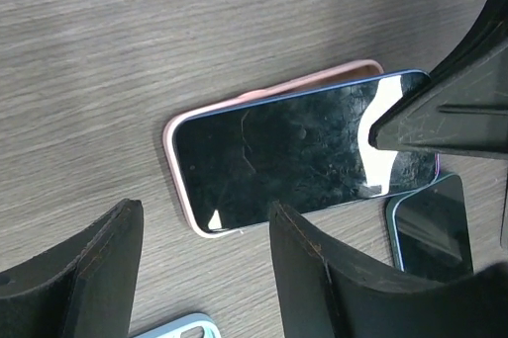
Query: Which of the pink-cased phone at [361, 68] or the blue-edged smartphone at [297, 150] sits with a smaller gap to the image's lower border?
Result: The blue-edged smartphone.
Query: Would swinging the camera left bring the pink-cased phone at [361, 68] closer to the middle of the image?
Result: No.
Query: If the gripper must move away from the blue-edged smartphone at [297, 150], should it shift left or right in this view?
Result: Left.
